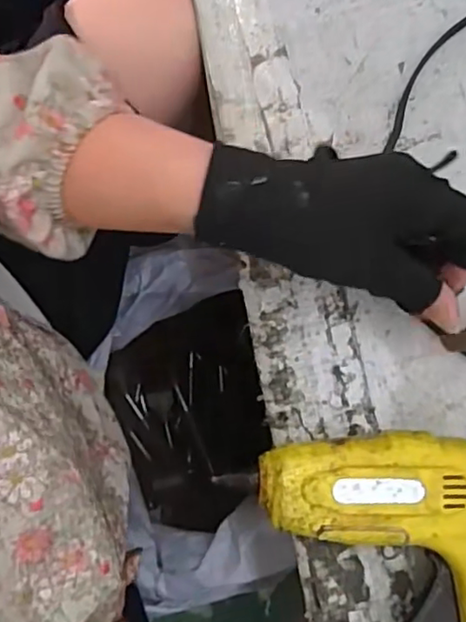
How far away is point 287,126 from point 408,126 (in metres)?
0.074

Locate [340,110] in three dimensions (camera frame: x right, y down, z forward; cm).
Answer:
(6.4, -12.0, 35.3)

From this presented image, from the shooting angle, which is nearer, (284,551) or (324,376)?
(324,376)

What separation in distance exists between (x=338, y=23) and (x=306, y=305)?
0.177 metres

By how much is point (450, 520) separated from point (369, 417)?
0.216ft

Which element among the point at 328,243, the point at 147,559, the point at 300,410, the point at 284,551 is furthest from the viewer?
the point at 147,559

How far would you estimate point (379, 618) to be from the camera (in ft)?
1.029

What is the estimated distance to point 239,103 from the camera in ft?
1.153

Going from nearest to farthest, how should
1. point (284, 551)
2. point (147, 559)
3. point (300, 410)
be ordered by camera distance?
point (300, 410), point (284, 551), point (147, 559)

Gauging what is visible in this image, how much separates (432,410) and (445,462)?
0.046m

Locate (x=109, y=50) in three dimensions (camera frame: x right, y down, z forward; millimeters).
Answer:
(-71, -152, 349)

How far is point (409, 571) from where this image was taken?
0.317 meters

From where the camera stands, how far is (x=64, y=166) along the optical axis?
288 millimetres

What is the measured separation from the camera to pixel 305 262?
0.285 m

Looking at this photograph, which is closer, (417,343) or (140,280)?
(417,343)

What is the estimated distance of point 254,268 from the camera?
33.9 cm

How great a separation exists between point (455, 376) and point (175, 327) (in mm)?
389

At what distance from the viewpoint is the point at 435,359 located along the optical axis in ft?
1.093

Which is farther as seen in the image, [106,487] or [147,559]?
[147,559]

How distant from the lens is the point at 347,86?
35.6cm

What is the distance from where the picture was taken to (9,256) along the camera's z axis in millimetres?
445

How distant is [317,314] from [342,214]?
0.080m

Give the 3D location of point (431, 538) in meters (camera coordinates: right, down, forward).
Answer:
(0.094, 0.108, 0.287)
